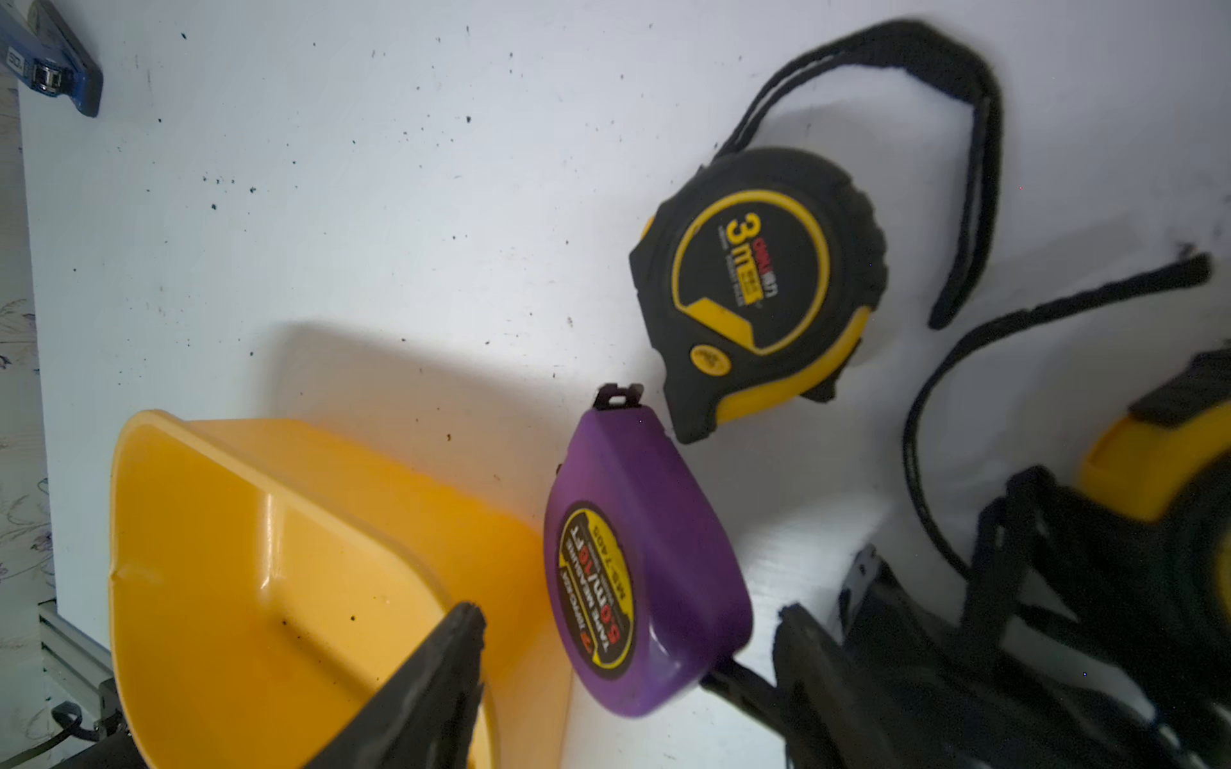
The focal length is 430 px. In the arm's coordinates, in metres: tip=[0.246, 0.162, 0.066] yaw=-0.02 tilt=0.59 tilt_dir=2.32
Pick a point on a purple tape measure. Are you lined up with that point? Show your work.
Purple tape measure: at (639, 572)
Where the gripper would land: (633, 613)
Offset right in the image ≈ 0.001 m
Offset up in the image ≈ 0.008 m
Image right, in the arm's axes = (cos(yaw), sin(yaw)) = (cos(-0.02), sin(-0.02)) = (1.000, -0.020)
Image up, in the arm's axes = (-sin(yaw), cos(yaw)) = (0.020, 1.000)
Move = offset right × image right + offset up × image up = 0.001 × (1.000, -0.020) + 0.008 × (0.020, 1.000) = (0.001, 0.008) m
Target = tip + move = (0.246, 0.162) + (0.001, 0.008) = (0.247, 0.170) m
Length of the move = √(0.001² + 0.008²) = 0.008 m
Lined up (within 0.02 m)? 0.008 < 0.02, so yes
